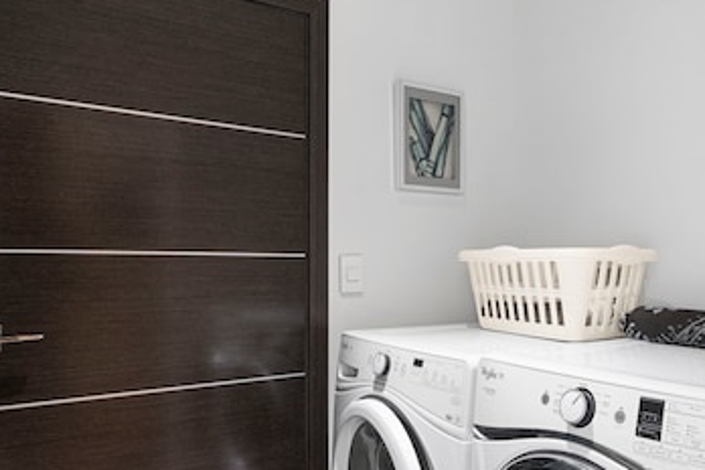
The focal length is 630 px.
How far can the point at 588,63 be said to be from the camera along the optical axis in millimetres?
2054

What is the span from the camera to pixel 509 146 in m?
2.37

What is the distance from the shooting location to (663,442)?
2.73 feet

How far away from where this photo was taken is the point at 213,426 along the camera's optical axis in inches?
72.4

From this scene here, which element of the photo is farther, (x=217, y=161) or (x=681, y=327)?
(x=217, y=161)

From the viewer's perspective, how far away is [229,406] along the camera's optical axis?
6.11 feet

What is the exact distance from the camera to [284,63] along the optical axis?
2006mm

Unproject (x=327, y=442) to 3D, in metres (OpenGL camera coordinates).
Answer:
(-0.07, -0.66, -1.98)

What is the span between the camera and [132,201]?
1788 millimetres

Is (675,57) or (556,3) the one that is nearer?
(675,57)

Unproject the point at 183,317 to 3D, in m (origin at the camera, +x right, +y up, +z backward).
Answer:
(-0.45, -0.23, -1.82)

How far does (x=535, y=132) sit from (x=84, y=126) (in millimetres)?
1440

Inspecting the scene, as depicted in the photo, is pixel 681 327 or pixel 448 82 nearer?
pixel 681 327

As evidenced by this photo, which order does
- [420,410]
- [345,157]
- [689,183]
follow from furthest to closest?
1. [345,157]
2. [689,183]
3. [420,410]

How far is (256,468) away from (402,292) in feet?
2.34

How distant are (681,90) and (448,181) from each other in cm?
82

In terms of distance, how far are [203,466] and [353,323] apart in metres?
0.60

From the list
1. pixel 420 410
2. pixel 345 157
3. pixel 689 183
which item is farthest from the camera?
pixel 345 157

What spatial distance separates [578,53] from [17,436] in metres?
1.97

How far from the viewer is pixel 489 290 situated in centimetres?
183

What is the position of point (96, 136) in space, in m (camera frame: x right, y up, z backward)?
(-0.63, 0.24, -1.76)

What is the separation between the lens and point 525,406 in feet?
3.56

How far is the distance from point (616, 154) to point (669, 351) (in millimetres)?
791
